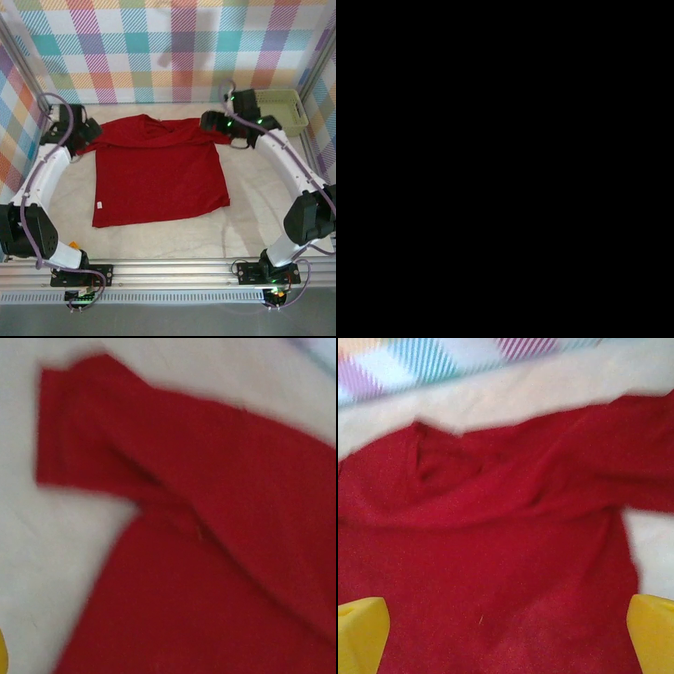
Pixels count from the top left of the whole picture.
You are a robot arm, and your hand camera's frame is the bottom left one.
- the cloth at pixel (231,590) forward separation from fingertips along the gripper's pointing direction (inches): 6.9
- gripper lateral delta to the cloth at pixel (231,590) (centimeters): right: 5.1
